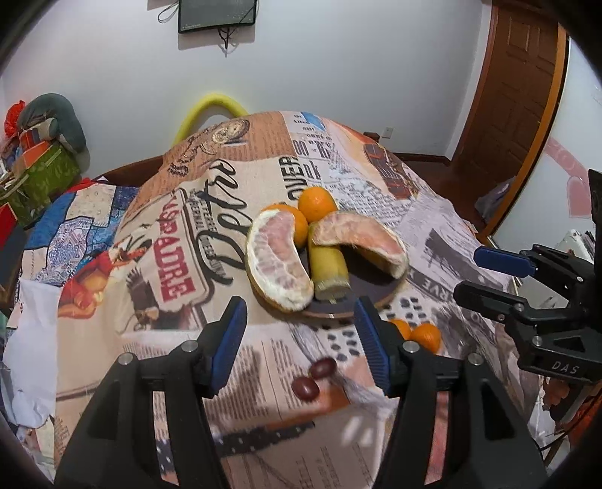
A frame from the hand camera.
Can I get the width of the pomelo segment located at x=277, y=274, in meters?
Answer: 0.051 m
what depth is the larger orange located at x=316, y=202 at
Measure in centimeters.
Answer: 29.5 cm
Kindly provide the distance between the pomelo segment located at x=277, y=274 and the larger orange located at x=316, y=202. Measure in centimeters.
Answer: 12.6 cm
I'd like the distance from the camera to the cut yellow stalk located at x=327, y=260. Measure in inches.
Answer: 9.0 in
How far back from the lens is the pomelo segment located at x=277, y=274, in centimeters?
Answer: 20.6 cm
